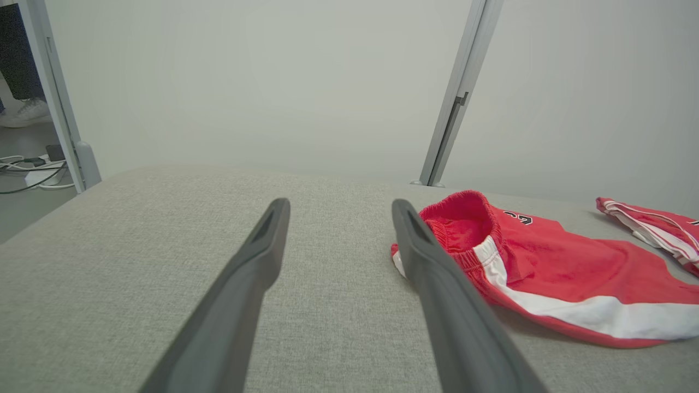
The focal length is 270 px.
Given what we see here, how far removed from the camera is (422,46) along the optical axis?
2.005 feet

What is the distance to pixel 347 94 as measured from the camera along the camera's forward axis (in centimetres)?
66.1

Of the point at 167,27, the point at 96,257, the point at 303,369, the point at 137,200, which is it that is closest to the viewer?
the point at 303,369

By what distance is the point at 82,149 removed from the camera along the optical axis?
2.380 ft

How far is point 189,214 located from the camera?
0.315 m

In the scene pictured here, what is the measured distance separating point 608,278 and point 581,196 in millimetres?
724

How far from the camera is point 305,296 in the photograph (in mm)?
231

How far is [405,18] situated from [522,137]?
0.441 metres

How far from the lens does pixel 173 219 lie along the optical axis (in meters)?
0.303

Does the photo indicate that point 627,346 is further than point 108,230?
No

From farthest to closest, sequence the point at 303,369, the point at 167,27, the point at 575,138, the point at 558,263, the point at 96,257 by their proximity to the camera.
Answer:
the point at 575,138
the point at 167,27
the point at 558,263
the point at 96,257
the point at 303,369

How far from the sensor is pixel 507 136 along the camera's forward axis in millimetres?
719

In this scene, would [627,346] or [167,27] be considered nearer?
[627,346]

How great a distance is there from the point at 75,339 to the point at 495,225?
1.117 feet

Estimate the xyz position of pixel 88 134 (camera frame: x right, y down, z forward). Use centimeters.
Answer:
(-71.7, -15.2, 70.9)

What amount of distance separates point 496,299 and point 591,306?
0.298ft

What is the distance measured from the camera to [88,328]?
0.187 meters

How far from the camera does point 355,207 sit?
1.213 ft

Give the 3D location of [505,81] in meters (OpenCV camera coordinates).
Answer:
(0.390, -0.266, 0.651)

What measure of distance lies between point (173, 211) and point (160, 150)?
1.763ft

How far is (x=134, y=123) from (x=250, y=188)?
0.555m

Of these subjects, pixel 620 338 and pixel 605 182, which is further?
pixel 605 182

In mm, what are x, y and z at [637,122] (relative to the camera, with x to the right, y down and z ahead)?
(794, -183, 695)
